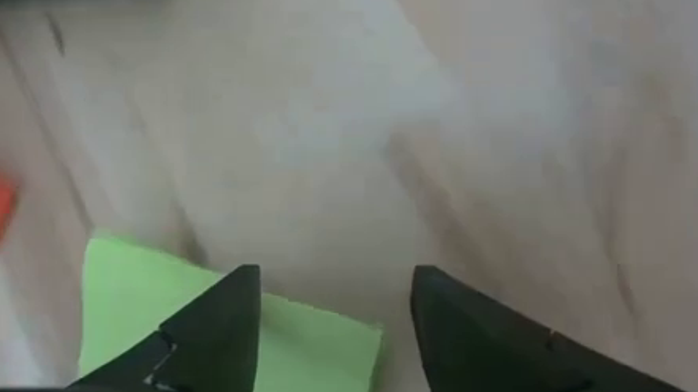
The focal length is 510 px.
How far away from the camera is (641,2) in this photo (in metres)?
0.106

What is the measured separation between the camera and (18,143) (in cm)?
13.3

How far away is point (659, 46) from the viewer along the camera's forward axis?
10.5 cm

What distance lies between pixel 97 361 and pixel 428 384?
81mm

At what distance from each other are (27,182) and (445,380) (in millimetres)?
118

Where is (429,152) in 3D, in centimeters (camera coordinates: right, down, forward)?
(1.7, -0.9, 11.2)

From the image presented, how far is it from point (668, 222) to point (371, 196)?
5.6 cm

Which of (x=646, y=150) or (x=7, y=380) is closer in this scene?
(x=646, y=150)

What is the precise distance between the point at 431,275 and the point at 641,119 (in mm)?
50

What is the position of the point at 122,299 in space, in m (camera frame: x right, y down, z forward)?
(-0.056, 0.026, 0.121)

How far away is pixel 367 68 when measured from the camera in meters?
0.115

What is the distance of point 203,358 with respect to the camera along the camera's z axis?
64mm

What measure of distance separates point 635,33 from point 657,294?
50mm

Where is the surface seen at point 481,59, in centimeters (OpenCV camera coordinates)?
(2.7, -2.9, 11.1)

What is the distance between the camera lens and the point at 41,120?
0.431 ft

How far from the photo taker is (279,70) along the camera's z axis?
0.119 meters

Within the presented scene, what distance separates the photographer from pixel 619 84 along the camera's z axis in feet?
0.346

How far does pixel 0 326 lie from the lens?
13.1 cm

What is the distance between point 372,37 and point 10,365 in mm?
129

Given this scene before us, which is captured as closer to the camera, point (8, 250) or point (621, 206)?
point (621, 206)

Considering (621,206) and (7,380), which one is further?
(7,380)
